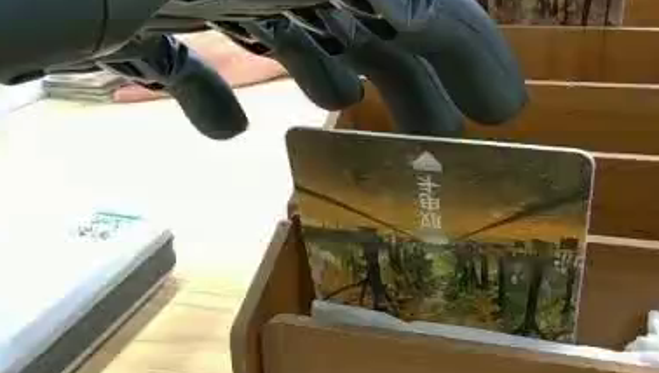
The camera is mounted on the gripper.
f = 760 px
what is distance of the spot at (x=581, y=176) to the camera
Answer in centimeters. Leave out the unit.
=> 11.7
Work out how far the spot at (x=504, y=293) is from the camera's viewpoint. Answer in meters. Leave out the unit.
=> 0.137
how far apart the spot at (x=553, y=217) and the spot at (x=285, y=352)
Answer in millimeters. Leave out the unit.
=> 58
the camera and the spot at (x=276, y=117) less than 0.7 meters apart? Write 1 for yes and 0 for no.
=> 1
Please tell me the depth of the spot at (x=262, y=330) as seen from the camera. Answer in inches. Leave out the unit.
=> 5.8
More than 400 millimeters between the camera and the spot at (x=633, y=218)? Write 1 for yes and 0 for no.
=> 0
